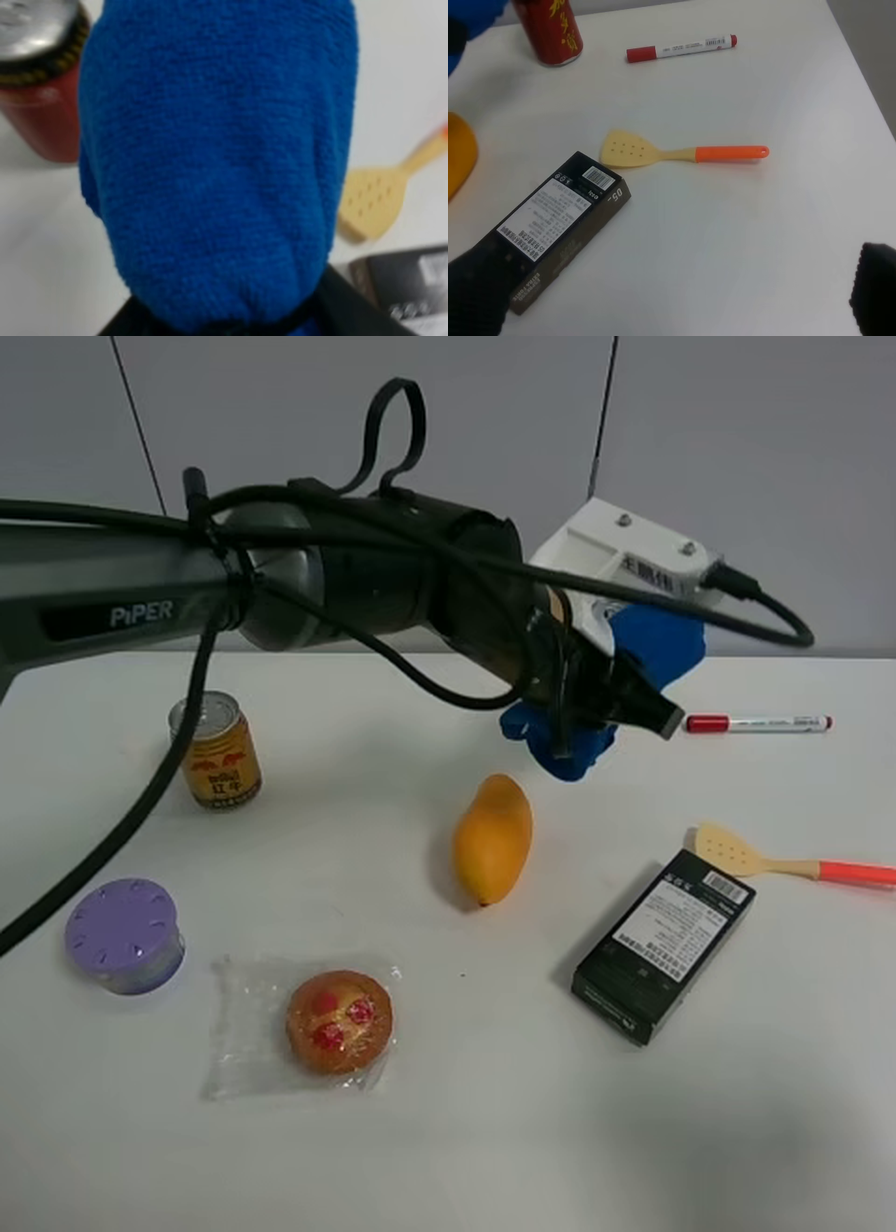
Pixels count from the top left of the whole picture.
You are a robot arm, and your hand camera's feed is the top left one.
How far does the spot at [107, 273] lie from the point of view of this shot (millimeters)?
around 275 millimeters
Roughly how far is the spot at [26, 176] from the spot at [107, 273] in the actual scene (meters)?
around 0.09 meters
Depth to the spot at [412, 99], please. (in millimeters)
around 365 millimeters
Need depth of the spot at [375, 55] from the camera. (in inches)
around 15 inches
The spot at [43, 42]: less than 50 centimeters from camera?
yes
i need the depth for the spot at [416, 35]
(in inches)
around 16 inches
